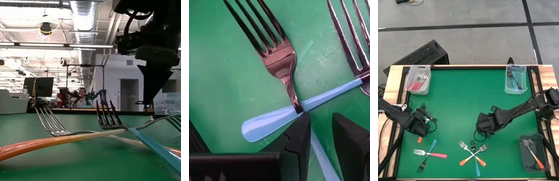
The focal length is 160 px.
Prompt: Camera-to-surface at (329, 76) range?
(A) 0.44 m (B) 0.17 m (C) 0.27 m (D) 0.10 m
Response: D

Prompt: Tell me how far it is between the blue-handled fork at (294, 108) and the surface at (328, 46).
(A) 0.02 m (B) 0.10 m (C) 0.05 m
Response: C

Prompt: From where this photo was taken, how far away is the surface at (328, 46)?
(A) 0.10 m (B) 0.07 m
Response: A

Prompt: The surface at (191, 91) is it farther from camera than the surface at (262, 111)?
(A) Yes (B) No
Response: A

Prompt: Need depth of the blue-handled fork at (294, 108) from the camera.
(A) 0.11 m (B) 0.16 m (C) 0.08 m (D) 0.24 m
Response: A

Prompt: Which is nearer in depth, the surface at (359, 100) or the surface at (358, 170)?
(A) the surface at (358, 170) (B) the surface at (359, 100)
Response: A

